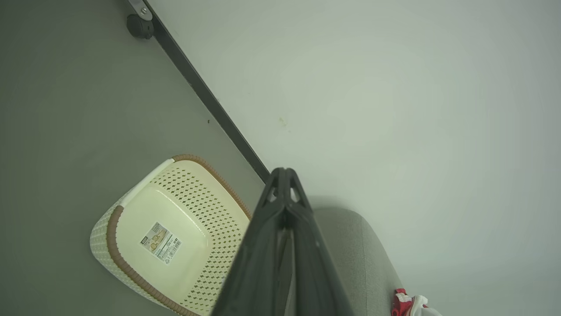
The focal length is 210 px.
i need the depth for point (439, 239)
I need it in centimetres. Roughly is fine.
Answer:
82 centimetres
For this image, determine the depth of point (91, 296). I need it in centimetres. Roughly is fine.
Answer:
33 centimetres
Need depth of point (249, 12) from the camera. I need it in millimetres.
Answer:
510 millimetres
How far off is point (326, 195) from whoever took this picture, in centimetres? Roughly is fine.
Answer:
82 centimetres
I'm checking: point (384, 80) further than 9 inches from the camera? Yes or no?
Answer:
yes
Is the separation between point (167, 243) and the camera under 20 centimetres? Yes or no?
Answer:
no
